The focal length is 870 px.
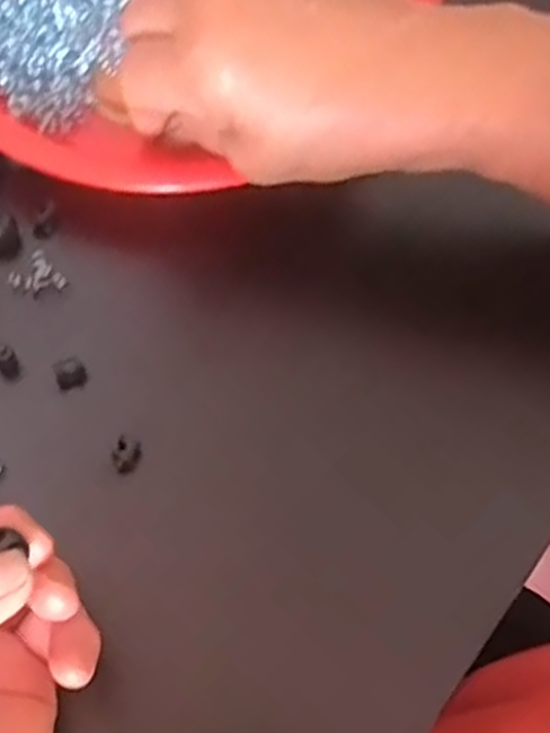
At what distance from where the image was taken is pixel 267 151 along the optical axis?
34.0 cm

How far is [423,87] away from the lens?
0.329 m

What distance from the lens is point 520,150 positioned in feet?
1.104

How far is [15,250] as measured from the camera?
38.4 centimetres

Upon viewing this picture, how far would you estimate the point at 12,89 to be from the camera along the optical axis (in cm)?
40.0

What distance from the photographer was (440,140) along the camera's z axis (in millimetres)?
336

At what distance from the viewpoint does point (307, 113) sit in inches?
13.09

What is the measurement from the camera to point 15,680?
0.858ft

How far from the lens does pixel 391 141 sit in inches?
13.28
